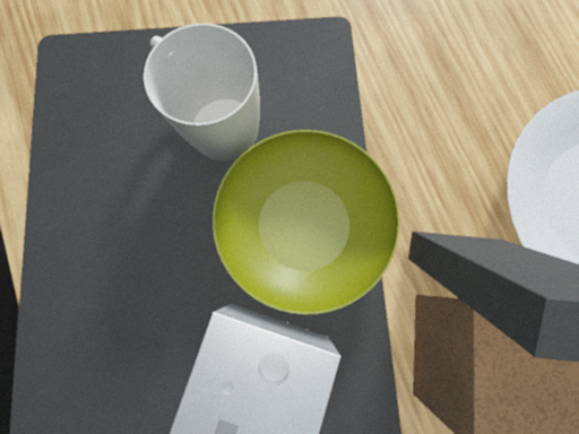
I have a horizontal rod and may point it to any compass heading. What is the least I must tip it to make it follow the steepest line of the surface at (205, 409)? around 0°
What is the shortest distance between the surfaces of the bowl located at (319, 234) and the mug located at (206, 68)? around 1.0cm
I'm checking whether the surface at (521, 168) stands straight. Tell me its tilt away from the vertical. around 64°
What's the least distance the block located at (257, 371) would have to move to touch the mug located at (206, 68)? around 13.7cm
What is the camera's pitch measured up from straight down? around 10°
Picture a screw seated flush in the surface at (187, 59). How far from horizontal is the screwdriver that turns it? around 3°
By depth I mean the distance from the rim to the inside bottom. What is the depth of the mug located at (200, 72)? around 9.7cm
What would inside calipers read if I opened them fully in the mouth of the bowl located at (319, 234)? around 15.9cm
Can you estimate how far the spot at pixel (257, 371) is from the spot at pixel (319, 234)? around 14.0cm
